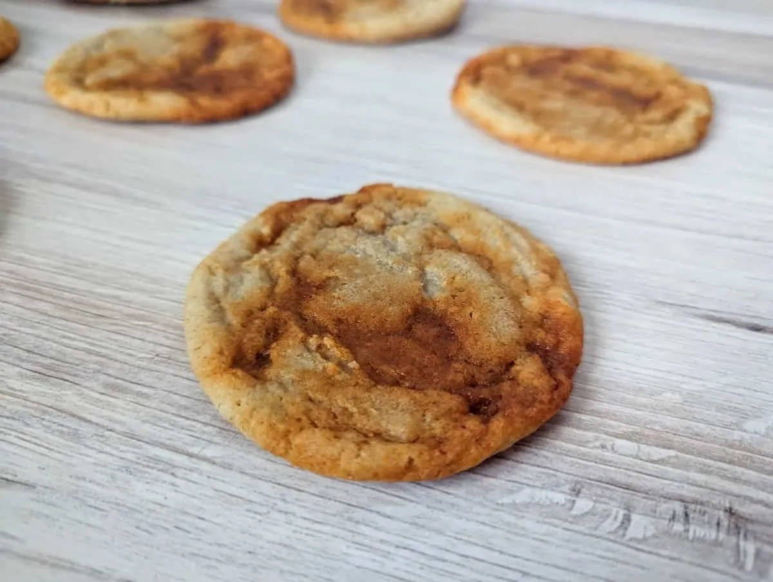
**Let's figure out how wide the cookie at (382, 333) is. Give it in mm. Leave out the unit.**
84

